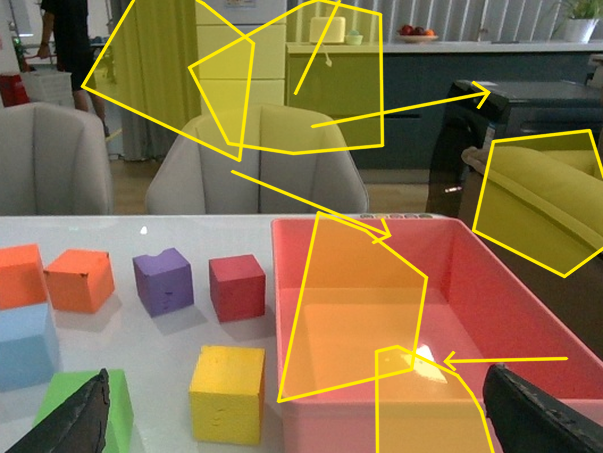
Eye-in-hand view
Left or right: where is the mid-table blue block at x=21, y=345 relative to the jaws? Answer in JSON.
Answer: {"answer": "left"}
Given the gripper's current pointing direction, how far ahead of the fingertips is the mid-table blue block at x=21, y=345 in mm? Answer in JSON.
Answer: {"answer_mm": 277}
